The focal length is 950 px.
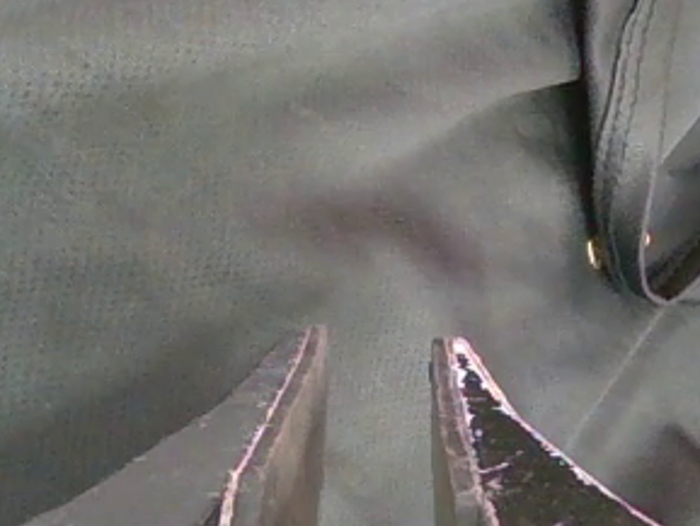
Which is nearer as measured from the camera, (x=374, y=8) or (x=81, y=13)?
(x=81, y=13)

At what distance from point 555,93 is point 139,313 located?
0.111 metres

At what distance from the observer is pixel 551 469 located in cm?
9.3

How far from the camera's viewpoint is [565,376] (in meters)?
0.226

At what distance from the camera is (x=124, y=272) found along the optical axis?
158 millimetres

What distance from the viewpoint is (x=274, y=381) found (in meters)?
0.123

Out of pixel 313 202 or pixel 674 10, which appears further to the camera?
pixel 674 10

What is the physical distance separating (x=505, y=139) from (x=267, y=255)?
6.6 cm

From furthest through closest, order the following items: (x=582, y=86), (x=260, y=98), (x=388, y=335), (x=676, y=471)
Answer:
1. (x=676, y=471)
2. (x=582, y=86)
3. (x=388, y=335)
4. (x=260, y=98)

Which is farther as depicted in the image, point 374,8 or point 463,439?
point 374,8

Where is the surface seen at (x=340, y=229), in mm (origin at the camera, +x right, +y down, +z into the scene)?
(-2, -7, 182)

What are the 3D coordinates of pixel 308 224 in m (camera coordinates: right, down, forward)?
(-0.007, -0.007, 0.178)

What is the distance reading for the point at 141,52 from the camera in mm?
154

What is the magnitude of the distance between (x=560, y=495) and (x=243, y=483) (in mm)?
30

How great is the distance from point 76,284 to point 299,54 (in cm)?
5.6

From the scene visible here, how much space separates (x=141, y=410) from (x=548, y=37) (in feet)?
0.376

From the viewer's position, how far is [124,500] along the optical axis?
0.087 metres

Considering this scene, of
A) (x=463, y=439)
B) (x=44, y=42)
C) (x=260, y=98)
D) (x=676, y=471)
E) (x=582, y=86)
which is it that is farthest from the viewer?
(x=676, y=471)

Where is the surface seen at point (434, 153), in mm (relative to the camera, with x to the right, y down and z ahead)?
(18, -23, 195)

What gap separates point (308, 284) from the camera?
0.179 metres

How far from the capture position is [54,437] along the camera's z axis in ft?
0.507

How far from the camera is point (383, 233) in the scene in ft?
0.619

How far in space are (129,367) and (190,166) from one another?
35 millimetres
